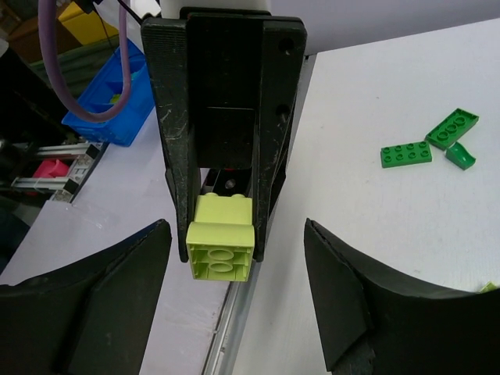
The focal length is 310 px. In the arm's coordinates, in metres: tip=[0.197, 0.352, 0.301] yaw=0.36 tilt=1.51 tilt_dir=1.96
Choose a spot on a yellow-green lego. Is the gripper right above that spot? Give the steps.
Yellow-green lego: pixel (221, 236)
Where the gripper would land: (239, 228)
Error right in the picture ≈ -0.007 m
Error up in the picture ≈ -0.005 m
Picture right, in the arm's axes = (cos(yaw), sin(yaw)) = (cos(0.36), sin(0.36)) = (0.936, 0.352)
Picture up, in the arm's axes = (-sin(yaw), cos(yaw)) = (-0.352, 0.936)
Move = error right * picture right + error up * picture up = -0.007 * (0.936, 0.352) + (-0.005) * (-0.352, 0.936) = (-0.005, -0.007) m
Target = tip + move = (0.197, 0.352) + (-0.005, -0.007) = (0.192, 0.345) m
Length of the move = sqrt((-0.005)^2 + (-0.007)^2) = 0.009 m
Lined up (within 0.02 m)? 0.009 < 0.02, so yes
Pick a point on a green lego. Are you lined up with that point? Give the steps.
Green lego: pixel (455, 125)
Where the gripper would land: (239, 228)
Error right in the picture ≈ 0.211 m
Error up in the picture ≈ 0.255 m
Picture right, in the arm's axes = (cos(yaw), sin(yaw)) = (cos(0.36), sin(0.36)) = (0.936, 0.352)
Picture up, in the arm's axes = (-sin(yaw), cos(yaw)) = (-0.352, 0.936)
Move = error right * picture right + error up * picture up = 0.211 * (0.936, 0.352) + 0.255 * (-0.352, 0.936) = (0.108, 0.313) m
Target = tip + move = (0.197, 0.352) + (0.108, 0.313) = (0.305, 0.665) m
Length of the move = sqrt(0.108^2 + 0.313^2) = 0.331 m
Lined up (within 0.02 m)? 0.331 >= 0.02, so no
